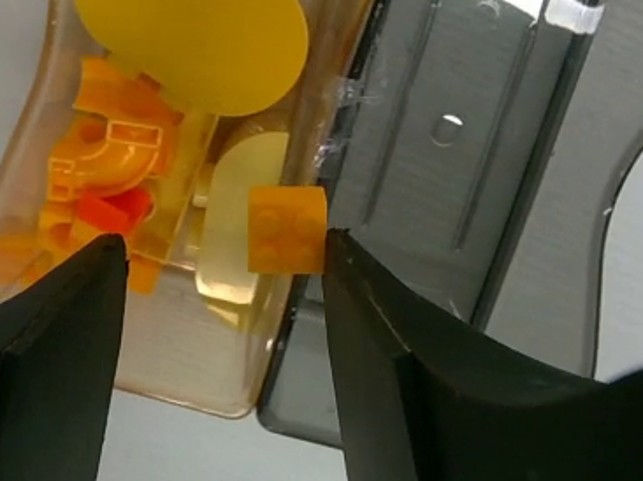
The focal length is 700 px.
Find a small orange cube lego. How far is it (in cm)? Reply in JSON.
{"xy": [285, 215], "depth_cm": 14.7}
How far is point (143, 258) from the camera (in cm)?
22.4
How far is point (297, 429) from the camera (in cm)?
18.2
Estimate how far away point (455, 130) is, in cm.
22.4
